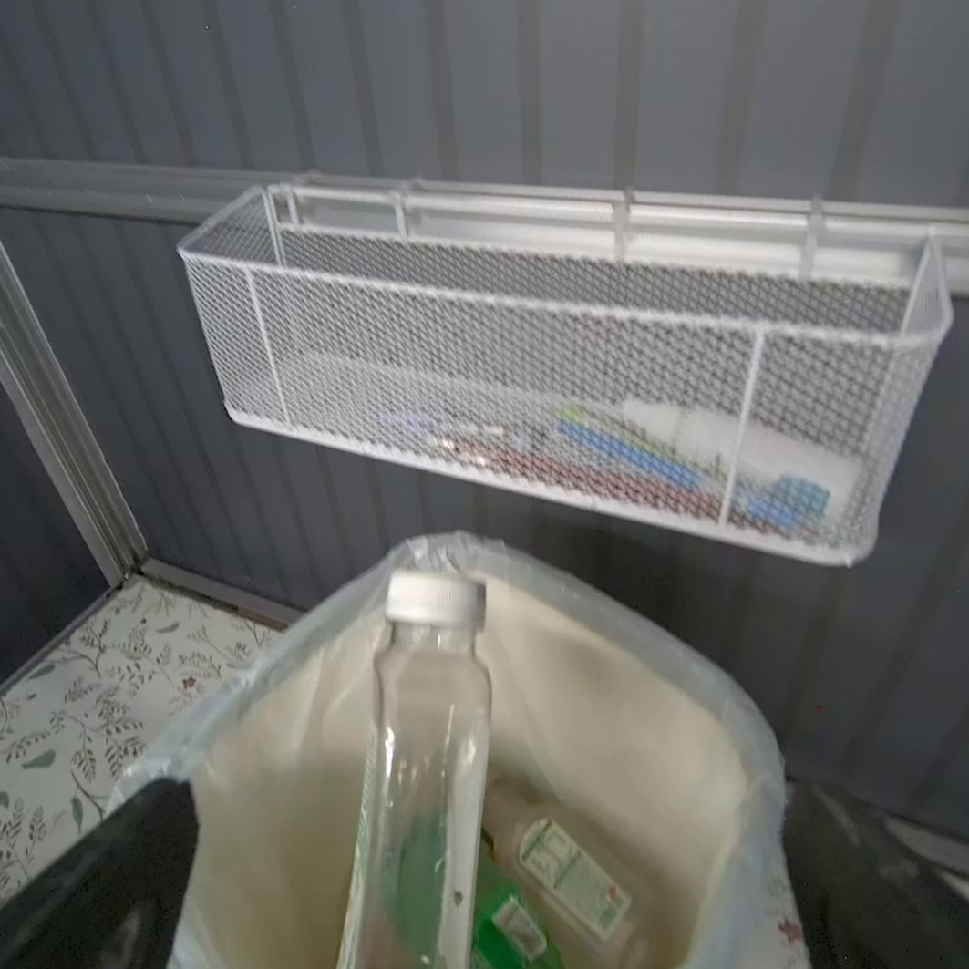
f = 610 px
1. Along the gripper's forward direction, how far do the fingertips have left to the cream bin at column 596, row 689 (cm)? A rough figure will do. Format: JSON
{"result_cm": 20}
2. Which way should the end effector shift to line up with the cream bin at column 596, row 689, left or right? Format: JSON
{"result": "right"}
